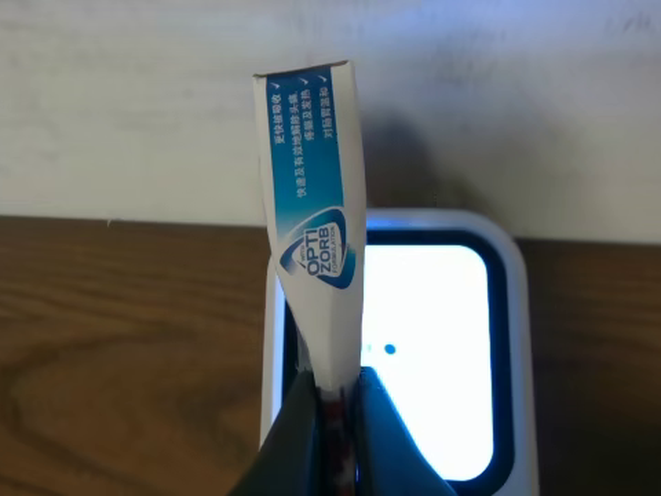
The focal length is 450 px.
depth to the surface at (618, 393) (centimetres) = 21
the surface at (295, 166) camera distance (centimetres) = 8
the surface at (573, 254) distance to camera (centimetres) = 24
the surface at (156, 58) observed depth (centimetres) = 17
